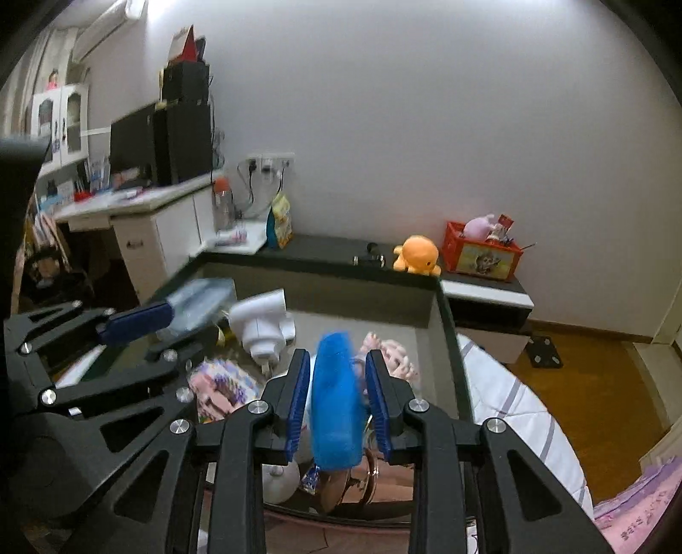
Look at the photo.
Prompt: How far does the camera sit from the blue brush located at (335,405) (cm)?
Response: Looks like 9.6 centimetres.

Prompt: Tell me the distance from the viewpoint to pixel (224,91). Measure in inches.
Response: Depth: 35.6 inches.

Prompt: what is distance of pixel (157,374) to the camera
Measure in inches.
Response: It's about 3.1 inches away.

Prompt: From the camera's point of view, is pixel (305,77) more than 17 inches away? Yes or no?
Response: Yes

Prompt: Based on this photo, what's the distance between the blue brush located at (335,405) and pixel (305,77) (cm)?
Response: About 122.3 centimetres apart.

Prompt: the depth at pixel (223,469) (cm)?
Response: The camera is 4.9 centimetres from pixel (223,469).

